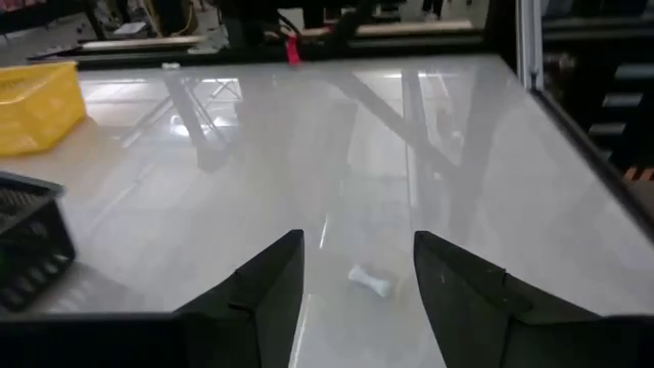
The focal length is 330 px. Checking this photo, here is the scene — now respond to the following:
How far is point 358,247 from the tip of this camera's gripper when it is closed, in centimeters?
9.6

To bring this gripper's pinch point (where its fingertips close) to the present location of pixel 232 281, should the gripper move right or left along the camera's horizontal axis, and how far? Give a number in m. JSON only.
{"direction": "left", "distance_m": 0.031}

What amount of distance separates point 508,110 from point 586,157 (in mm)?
88

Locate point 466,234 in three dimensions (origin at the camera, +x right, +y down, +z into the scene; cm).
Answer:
(8.5, 3.0, 20.5)

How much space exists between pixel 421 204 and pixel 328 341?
113 mm

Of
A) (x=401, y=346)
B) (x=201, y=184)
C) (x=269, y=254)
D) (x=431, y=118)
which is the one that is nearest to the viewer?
(x=269, y=254)

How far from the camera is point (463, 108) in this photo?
0.335 meters

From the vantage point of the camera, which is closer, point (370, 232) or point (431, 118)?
point (370, 232)

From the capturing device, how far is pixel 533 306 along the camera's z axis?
0.198 ft

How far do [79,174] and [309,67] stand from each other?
0.979ft

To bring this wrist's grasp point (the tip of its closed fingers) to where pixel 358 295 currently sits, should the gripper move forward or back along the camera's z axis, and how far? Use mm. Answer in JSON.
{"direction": "forward", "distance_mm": 69}

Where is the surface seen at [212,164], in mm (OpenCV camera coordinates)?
(-104, -20, 291)

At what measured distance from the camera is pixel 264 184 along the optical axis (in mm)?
263

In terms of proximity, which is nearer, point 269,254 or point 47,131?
point 269,254

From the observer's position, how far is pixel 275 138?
316mm

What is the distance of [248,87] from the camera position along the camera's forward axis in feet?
1.387

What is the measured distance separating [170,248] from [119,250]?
0.117 feet

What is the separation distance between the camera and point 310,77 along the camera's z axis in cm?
43.1

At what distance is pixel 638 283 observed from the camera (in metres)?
0.170

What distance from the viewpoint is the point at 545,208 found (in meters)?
0.218

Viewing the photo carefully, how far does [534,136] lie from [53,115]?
1.531 feet

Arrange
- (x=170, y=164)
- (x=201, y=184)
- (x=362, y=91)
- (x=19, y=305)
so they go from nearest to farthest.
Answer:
(x=19, y=305) < (x=201, y=184) < (x=170, y=164) < (x=362, y=91)

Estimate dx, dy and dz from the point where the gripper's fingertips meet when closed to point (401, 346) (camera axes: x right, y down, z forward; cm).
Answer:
(2.3, 5.6, 4.6)

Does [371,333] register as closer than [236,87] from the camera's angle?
Yes

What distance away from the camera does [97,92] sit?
0.452m

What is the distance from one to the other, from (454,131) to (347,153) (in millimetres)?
102

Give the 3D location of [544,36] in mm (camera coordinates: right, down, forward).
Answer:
(285, -200, 435)
